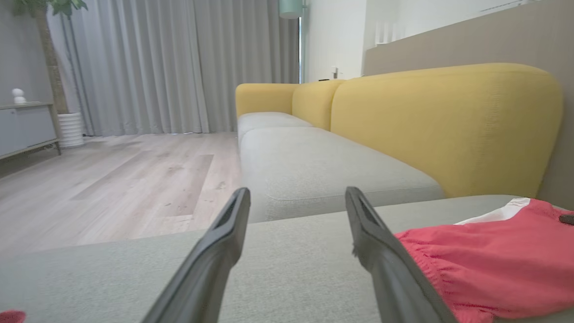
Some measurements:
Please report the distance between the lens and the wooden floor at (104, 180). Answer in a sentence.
The wooden floor at (104, 180) is at a depth of 1.656m.
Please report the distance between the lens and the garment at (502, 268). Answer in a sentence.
The garment at (502, 268) is at a depth of 0.202m.
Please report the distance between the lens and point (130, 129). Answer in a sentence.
Point (130, 129) is at a depth of 3.327m.
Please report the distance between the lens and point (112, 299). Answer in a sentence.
Point (112, 299) is at a depth of 0.240m.
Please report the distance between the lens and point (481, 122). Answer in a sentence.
Point (481, 122) is at a depth of 0.622m.
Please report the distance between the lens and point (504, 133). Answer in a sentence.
Point (504, 133) is at a depth of 0.601m.
